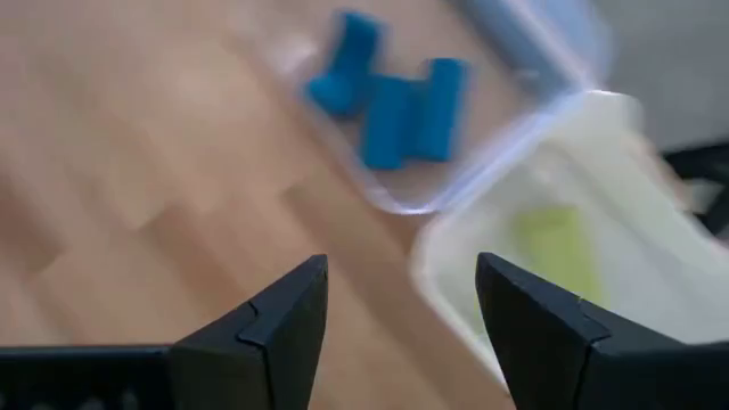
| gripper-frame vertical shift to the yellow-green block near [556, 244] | 2.4 in down |
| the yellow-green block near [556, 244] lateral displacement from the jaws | 4.7 in to the right |
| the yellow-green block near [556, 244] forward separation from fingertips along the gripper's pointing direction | 5.4 in |
